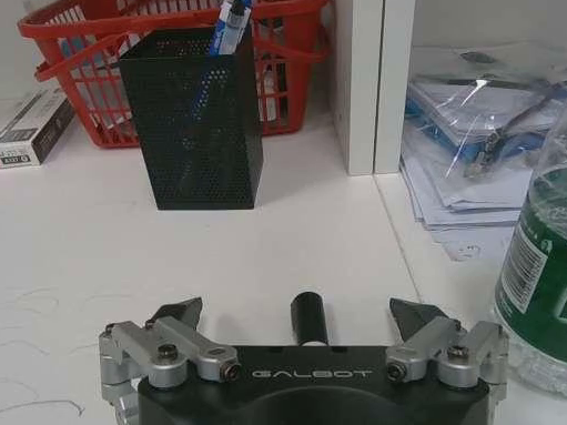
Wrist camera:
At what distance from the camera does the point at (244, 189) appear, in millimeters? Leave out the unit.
300
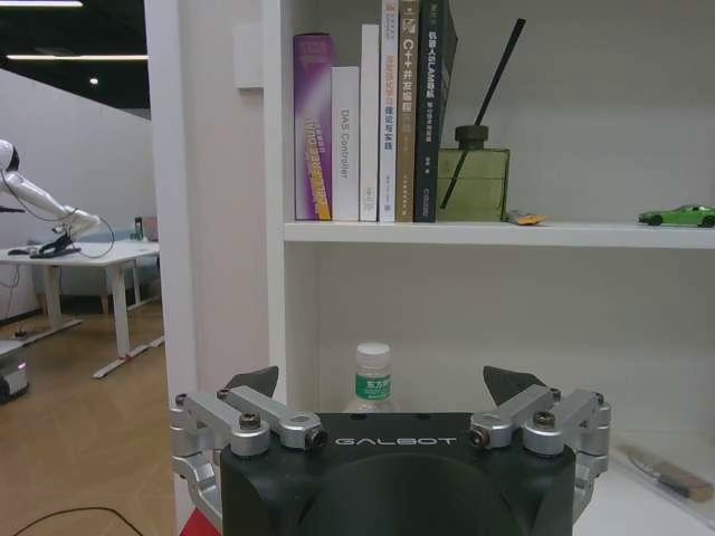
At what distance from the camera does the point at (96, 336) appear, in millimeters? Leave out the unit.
3332
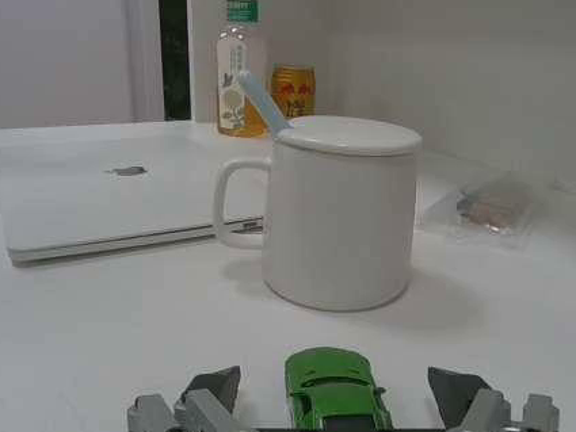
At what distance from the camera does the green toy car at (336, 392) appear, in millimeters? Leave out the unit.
192
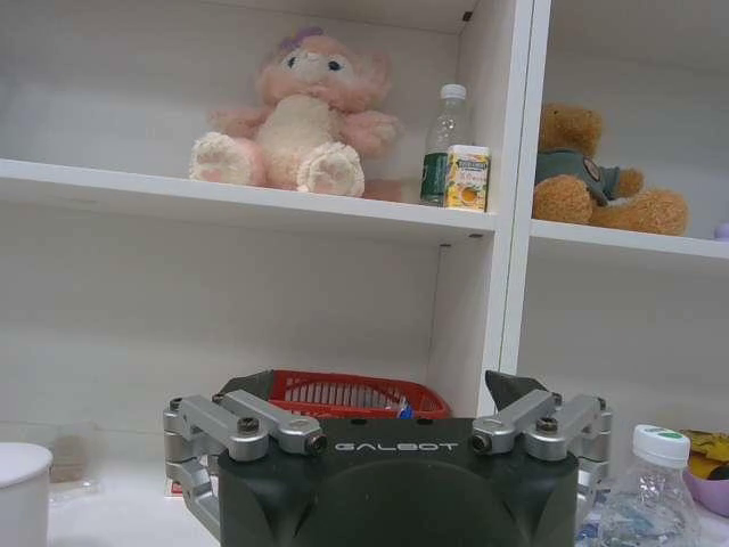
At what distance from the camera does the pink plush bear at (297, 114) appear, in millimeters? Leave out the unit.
567
